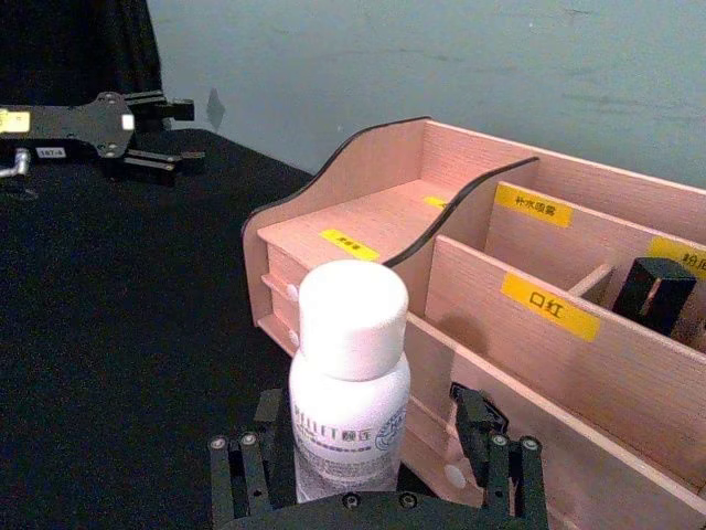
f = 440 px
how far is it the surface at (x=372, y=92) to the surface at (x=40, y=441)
My estimate is 455 mm.
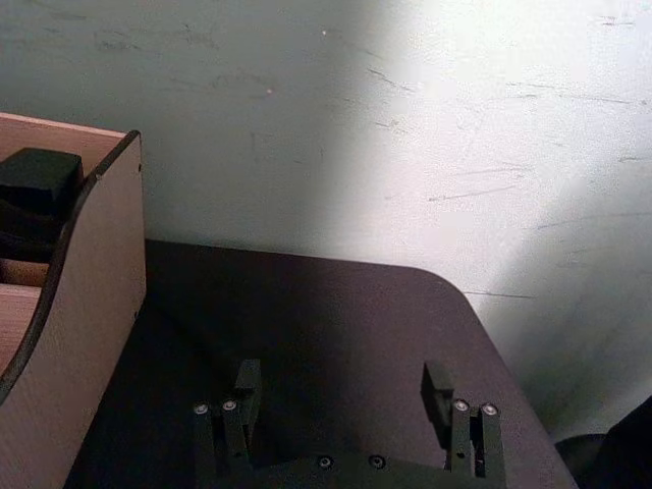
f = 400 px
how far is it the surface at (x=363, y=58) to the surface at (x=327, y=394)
My estimate is 264 mm.
